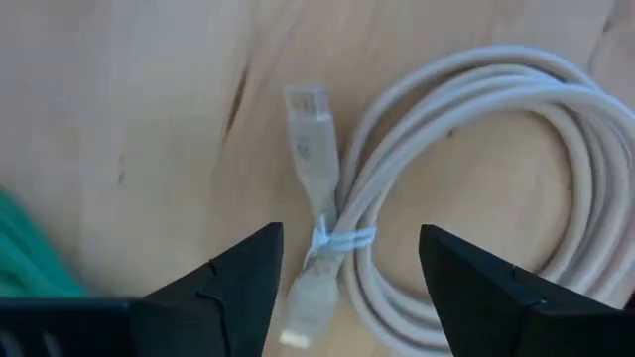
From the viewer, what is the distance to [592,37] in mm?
131

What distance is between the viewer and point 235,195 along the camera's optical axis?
130mm

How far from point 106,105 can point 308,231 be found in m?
0.090

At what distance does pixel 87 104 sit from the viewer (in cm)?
11.3

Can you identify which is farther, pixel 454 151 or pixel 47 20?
pixel 454 151

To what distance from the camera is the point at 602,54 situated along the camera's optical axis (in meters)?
0.134

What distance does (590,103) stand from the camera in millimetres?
128

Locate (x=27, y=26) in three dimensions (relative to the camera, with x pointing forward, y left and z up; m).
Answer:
(0.103, 0.095, 0.050)

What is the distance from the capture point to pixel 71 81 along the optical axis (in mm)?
110

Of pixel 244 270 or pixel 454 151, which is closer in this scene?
pixel 244 270

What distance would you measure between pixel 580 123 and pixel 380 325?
127 mm

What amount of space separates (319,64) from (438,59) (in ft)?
0.153

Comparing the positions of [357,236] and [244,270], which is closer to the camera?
[244,270]

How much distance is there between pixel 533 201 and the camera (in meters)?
0.151

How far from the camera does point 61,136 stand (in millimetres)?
114

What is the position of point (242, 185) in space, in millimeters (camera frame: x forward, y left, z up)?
(129, 31, -2)

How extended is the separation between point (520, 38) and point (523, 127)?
0.037 m
